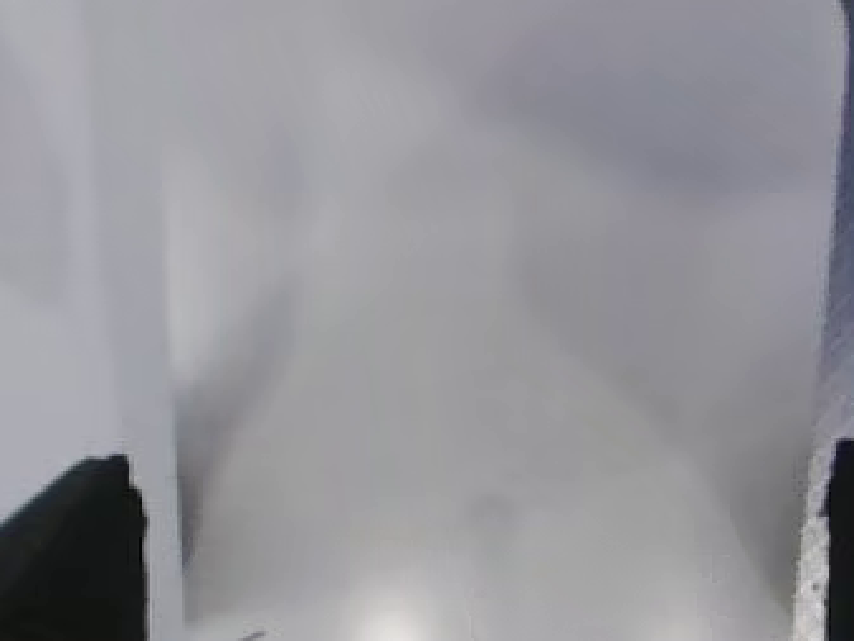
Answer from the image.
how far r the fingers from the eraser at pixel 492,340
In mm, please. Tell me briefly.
The Euclidean distance from the gripper fingertips to the eraser at pixel 492,340 is 18 millimetres.

